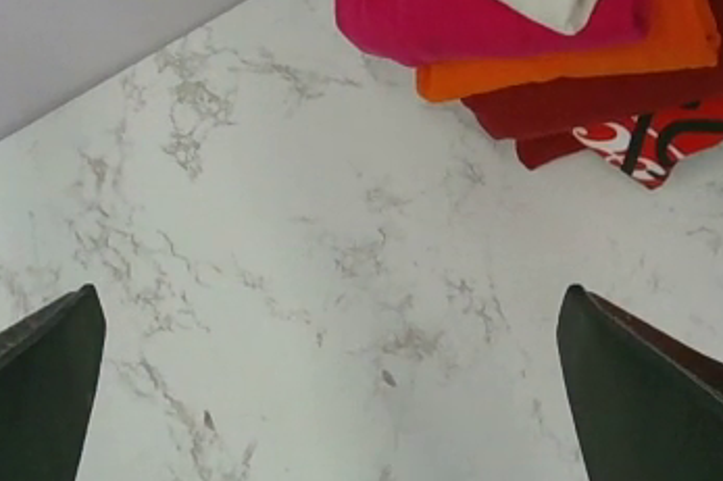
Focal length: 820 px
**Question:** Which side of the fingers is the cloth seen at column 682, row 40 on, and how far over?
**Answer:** Probably 15.6 cm right.

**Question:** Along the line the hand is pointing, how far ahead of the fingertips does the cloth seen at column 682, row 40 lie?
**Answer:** Still 20.5 cm.

